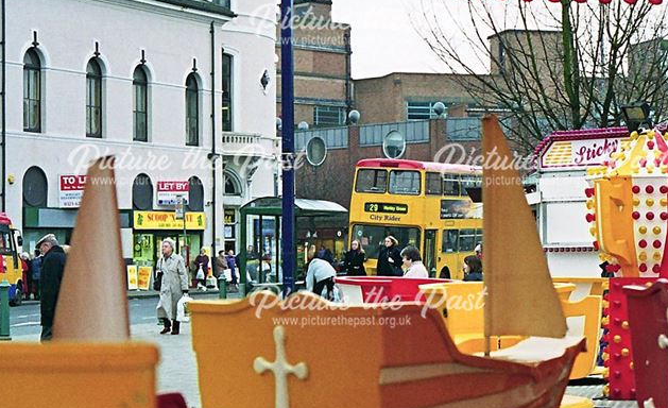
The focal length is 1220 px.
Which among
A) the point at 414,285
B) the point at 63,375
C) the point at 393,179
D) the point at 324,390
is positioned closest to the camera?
the point at 63,375

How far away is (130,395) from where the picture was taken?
368 centimetres

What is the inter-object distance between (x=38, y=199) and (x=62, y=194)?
76 centimetres

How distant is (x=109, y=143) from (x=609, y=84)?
1887cm

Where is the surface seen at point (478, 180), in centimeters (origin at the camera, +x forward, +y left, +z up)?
(3862, -459, 76)

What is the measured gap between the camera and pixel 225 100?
48.0m

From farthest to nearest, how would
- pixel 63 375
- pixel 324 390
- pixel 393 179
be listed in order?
pixel 393 179 → pixel 324 390 → pixel 63 375

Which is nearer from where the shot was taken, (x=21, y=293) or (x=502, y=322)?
(x=502, y=322)

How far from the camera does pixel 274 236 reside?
1954 inches

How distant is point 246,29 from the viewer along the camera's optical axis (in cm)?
4762

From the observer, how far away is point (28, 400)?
145 inches

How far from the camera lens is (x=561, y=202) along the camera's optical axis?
68.1 ft

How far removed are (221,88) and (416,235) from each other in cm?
1310

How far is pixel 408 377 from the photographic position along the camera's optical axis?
5.80 metres

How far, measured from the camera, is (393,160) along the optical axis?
1453 inches

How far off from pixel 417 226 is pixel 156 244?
30.0 feet

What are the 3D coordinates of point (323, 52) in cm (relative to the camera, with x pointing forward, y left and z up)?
(6800, 59, 846)

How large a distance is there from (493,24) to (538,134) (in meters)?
2.89

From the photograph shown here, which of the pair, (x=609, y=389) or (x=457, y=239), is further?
(x=457, y=239)

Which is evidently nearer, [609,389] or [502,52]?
[609,389]

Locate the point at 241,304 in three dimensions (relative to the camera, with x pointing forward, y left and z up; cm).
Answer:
(609, 46, -50)

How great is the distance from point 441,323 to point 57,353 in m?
2.55

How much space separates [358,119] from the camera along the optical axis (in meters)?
67.6
